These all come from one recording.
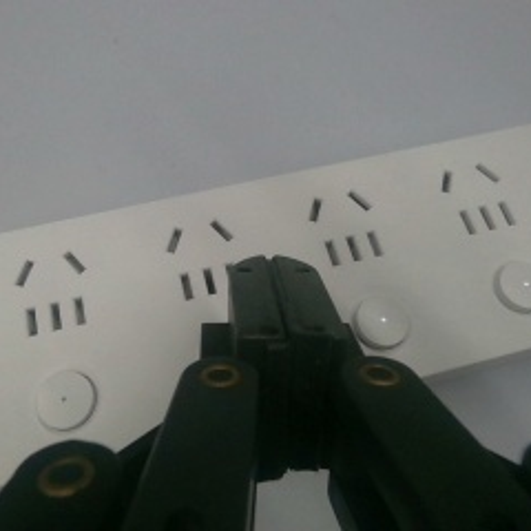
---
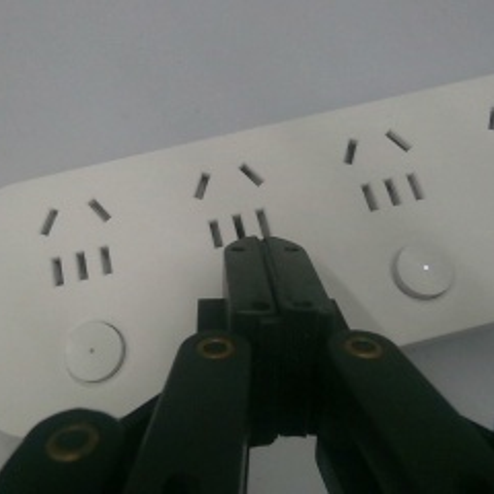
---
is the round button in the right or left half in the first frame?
left

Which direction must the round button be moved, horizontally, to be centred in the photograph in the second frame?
left

